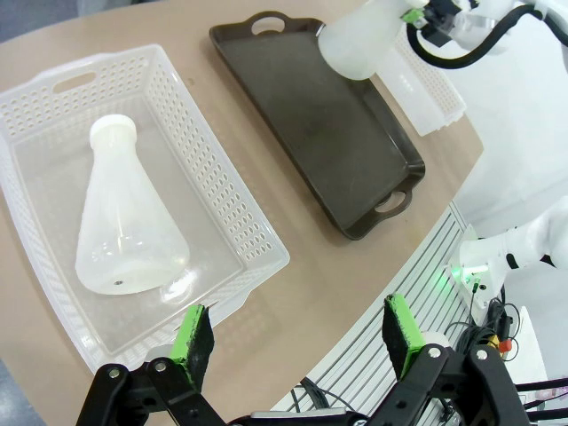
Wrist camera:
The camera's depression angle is 55°.
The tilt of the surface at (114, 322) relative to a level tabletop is 1°.
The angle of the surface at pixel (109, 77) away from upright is 5°.
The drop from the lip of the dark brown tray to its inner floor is 23 millimetres.
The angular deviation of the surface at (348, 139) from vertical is 89°.
